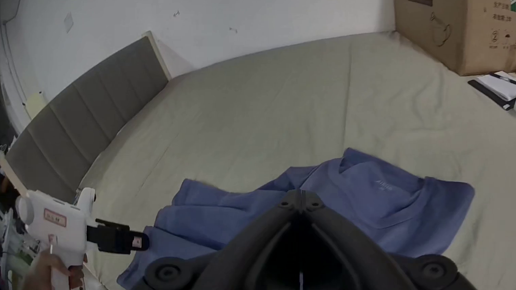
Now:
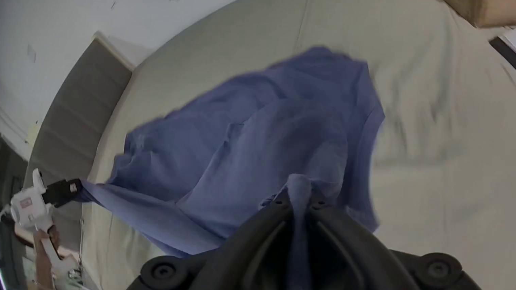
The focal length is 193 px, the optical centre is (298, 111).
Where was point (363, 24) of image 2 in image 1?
[390, 71]
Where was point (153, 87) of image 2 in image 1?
[208, 91]
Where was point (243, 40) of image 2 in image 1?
[304, 71]
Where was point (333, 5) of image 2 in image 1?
[369, 59]
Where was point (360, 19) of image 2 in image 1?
[388, 68]
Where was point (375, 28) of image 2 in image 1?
[398, 74]
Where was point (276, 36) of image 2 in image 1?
[332, 72]
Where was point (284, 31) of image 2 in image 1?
[337, 70]
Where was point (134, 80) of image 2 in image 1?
[171, 89]
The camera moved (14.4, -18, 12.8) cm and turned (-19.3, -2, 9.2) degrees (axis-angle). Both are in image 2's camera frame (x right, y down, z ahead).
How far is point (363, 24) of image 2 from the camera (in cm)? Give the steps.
Match in image 1: (390, 71)
Lens distortion: too large to triangulate
Depth ≈ 34.3 cm
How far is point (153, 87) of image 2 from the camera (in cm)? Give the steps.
Match in image 1: (208, 91)
Lens distortion: too large to triangulate
Depth ≈ 56.3 cm
